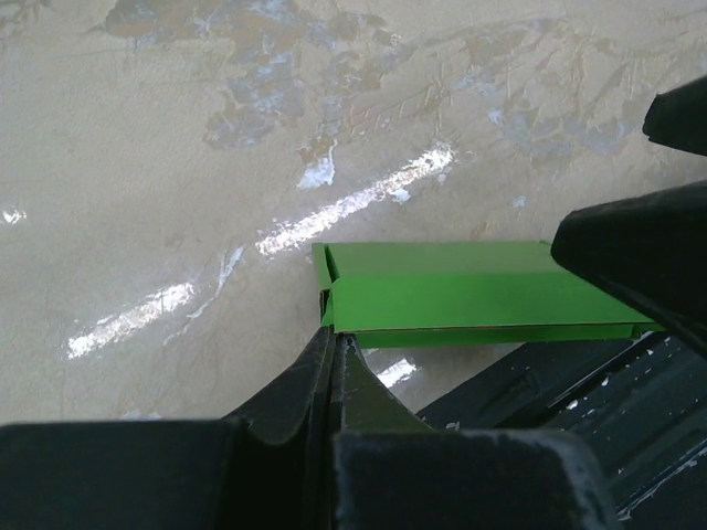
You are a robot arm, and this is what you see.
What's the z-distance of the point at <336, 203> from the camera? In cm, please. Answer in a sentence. Relative to the camera, the point at <336, 203> sits at a depth of 23.9 centimeters.
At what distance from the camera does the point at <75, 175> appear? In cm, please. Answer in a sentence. In camera coordinates, the point at <75, 175> has a depth of 22.4 centimeters.
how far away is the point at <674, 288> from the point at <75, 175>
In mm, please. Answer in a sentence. The distance separating the point at <75, 175> and the point at <674, 288> is roughly 259 millimeters.
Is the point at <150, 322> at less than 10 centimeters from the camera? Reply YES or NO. NO
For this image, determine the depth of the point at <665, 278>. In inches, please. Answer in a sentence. In this image, the depth of the point at <665, 278> is roughly 3.2 inches.
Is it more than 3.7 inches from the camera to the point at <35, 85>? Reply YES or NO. YES
